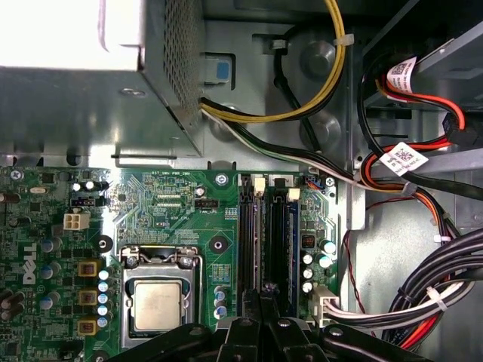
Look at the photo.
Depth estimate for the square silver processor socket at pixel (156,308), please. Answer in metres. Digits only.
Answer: 0.189
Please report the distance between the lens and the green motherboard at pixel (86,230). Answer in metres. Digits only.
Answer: 0.194
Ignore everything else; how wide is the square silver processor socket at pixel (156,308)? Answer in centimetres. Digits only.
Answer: 3.0
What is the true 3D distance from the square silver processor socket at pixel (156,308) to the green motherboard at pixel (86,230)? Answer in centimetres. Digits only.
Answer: 6.8
